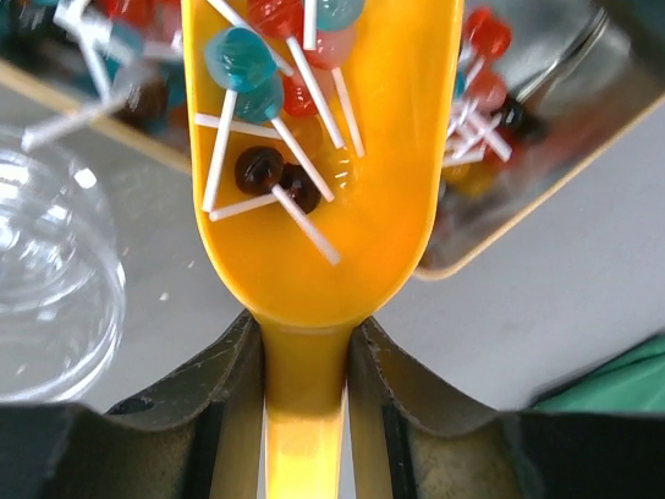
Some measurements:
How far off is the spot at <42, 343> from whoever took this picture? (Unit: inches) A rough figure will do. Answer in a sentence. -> The camera is separated from the spot at <42, 343> by 8 inches.
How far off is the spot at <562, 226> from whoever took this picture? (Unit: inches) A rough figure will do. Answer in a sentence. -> The camera is separated from the spot at <562, 226> by 12 inches.
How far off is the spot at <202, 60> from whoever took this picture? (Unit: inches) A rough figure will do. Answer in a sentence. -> The camera is separated from the spot at <202, 60> by 4 inches.
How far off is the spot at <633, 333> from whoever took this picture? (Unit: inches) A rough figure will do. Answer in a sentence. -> The camera is separated from the spot at <633, 333> by 17 inches.
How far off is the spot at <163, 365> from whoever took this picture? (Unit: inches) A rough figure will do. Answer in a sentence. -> The camera is separated from the spot at <163, 365> by 10 inches.
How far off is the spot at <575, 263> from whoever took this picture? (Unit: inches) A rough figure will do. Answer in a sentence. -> The camera is separated from the spot at <575, 263> by 13 inches.
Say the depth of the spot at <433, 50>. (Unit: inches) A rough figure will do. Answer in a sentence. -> Seen from the camera, the spot at <433, 50> lies at a depth of 4 inches.
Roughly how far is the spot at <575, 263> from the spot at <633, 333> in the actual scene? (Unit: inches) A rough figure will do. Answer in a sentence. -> The estimated distance from the spot at <633, 333> to the spot at <575, 263> is 6 inches.
